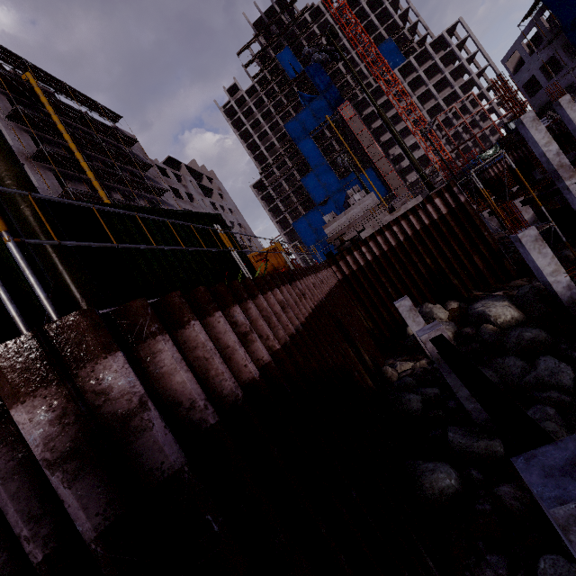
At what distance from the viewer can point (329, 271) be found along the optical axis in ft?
50.8

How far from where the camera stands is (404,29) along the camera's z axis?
69.9 metres

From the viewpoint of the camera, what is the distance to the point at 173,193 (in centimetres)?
4691

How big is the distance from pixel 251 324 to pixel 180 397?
196cm

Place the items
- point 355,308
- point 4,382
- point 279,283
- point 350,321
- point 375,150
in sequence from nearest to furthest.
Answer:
1. point 4,382
2. point 279,283
3. point 350,321
4. point 355,308
5. point 375,150

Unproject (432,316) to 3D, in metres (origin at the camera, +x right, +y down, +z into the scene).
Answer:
(6.96, 1.37, 13.88)

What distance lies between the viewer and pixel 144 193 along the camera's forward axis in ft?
118

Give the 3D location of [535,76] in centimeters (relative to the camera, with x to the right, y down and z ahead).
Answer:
(3231, -2750, 3753)

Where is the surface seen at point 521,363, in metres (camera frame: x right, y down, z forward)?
(7.32, 2.35, 9.02)

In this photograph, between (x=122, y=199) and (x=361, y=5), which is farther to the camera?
(x=361, y=5)

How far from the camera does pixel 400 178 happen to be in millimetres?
70062

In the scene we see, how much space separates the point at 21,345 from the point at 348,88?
95.6 meters

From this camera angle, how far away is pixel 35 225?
9.48 feet

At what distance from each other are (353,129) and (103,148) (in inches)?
2218

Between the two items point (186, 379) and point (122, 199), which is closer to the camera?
point (186, 379)

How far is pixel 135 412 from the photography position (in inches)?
73.4

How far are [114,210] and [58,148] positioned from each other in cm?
3332

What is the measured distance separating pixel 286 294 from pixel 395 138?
48.9ft

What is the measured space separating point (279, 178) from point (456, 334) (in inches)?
2826

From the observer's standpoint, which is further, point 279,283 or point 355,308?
point 355,308

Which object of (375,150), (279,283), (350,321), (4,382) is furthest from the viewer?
(375,150)

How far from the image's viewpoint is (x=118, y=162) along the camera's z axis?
3444 cm

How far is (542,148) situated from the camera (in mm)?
14273
